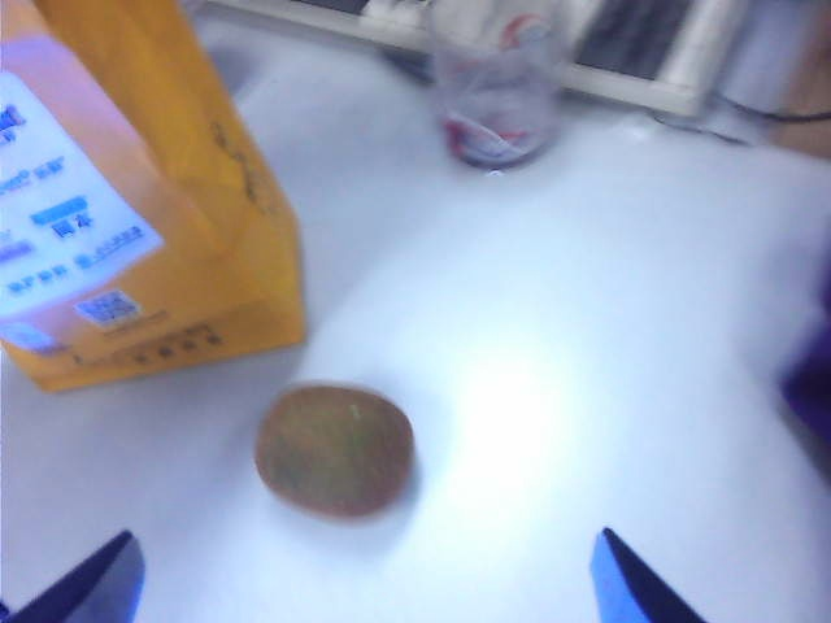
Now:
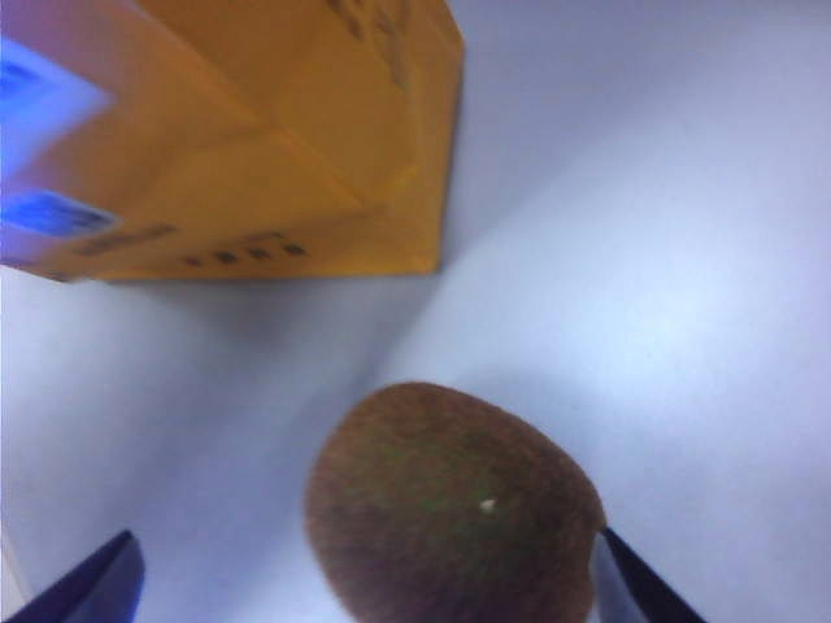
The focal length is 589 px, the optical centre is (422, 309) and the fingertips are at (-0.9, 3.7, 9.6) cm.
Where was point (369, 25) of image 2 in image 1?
[267, 211]
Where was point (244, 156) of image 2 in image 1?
[216, 269]
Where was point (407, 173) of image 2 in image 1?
[286, 279]
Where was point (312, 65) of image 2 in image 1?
[248, 228]
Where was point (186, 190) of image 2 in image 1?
[183, 289]
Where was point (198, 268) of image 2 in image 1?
[144, 363]
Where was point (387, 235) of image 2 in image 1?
[275, 319]
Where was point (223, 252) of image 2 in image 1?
[166, 347]
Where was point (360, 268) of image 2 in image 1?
[255, 346]
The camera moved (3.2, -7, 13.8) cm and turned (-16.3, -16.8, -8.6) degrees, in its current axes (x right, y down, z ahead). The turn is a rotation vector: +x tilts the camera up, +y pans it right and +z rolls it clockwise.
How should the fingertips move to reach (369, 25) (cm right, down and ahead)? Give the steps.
Match in image 1: (267, 211)
Lens distortion: small
With the camera's turn undone = (267, 211) rotated by (16.3, 16.8, 8.6) degrees = (468, 19)
Disparity in x = 468 - 369 = 99 px
Pixels from centre = 468 - 422 = 46 px
Depth = (focal length · move right - pixels from centre · move ahead) / disparity = (589 · 3.2 - 46 · 13.8) / 99 = (1884.8 - 634.8) / 99 = 1250 / 99 = 12.6 cm
Right of the camera = (x - centre x) · depth / focal length = (369 - 422) · 12.6 / 589 = -1.1 cm
Down from the camera = (y - centre y) · depth / focal length = (25 - 309) · 12.6 / 589 = -6.1 cm
Offset = (right, down, depth) - fingertips = (-1.1, -6.1, 12.6) - (-0.9, 3.7, 9.6) = (-0.2, -9.8, 3.0) cm
Between the fingers? no
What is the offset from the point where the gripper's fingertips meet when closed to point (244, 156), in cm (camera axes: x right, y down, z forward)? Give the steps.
Match in image 1: (216, 269)
Lens distortion: small
With the camera's turn undone = (216, 269) rotated by (16.3, 16.8, 8.6) degrees = (411, 81)
Disparity in x = 411 - 244 = 167 px
Pixels from centre = 411 - 422 = -11 px
Depth = (focal length · move right - pixels from centre · move ahead) / disparity = (589 · 3.2 - (-11) · 13.8) / 167 = (1884.8 - (-151.8)) / 167 = 2036.6 / 167 = 12.2 cm
Right of the camera = (x - centre x) · depth / focal length = (244 - 422) · 12.2 / 589 = -3.7 cm
Down from the camera = (y - centre y) · depth / focal length = (156 - 309) · 12.2 / 589 = -3.2 cm
Offset = (right, down, depth) - fingertips = (-3.7, -3.2, 12.2) - (-0.9, 3.7, 9.6) = (-2.8, -6.9, 2.6) cm
Between the fingers? no
